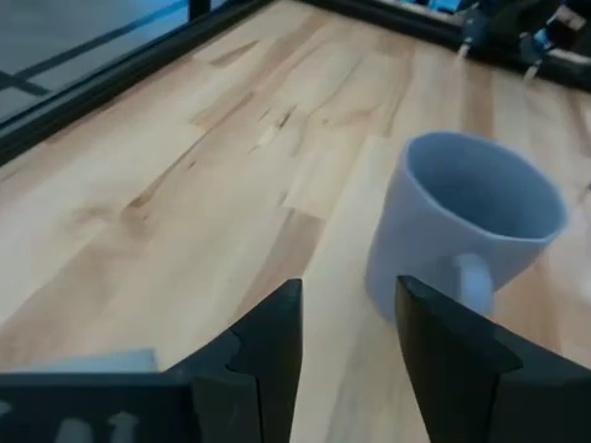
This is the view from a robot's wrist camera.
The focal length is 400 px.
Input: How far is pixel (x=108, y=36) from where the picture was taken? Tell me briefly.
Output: The z-distance from the camera to pixel (x=108, y=36) is 229.2 cm.
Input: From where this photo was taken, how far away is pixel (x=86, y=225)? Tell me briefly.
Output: Pixel (x=86, y=225) sits 26.3 cm from the camera.
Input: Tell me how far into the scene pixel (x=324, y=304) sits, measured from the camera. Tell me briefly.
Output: The depth of pixel (x=324, y=304) is 24.8 cm.
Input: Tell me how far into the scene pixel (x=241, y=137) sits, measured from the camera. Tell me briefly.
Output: Pixel (x=241, y=137) appears at a camera distance of 36.3 cm.
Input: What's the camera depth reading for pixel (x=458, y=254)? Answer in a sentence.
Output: The distance between the camera and pixel (x=458, y=254) comes out to 17.9 cm.
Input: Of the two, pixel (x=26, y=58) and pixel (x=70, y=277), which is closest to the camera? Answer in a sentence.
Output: Of pixel (x=70, y=277) and pixel (x=26, y=58), the one nearer the lens is pixel (x=70, y=277).
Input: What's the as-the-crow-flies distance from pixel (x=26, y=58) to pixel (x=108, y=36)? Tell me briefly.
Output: Pixel (x=26, y=58) and pixel (x=108, y=36) are 47.4 cm apart.
